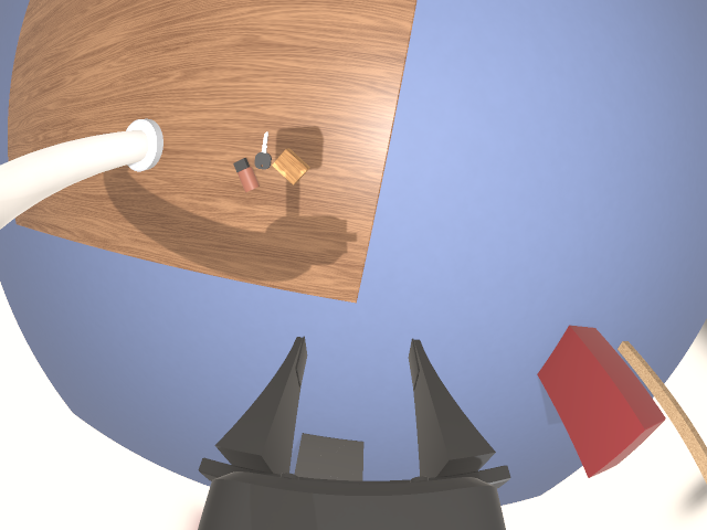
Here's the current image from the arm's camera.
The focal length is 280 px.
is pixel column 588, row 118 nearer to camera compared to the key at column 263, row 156 No.
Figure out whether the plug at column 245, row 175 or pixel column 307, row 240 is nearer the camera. The plug at column 245, row 175.
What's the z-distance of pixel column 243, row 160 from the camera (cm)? 34.4 cm.
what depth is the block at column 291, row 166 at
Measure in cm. 34.3 cm.
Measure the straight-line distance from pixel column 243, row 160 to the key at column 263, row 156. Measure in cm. 2.9 cm.
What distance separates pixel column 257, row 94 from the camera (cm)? 31.8 cm.
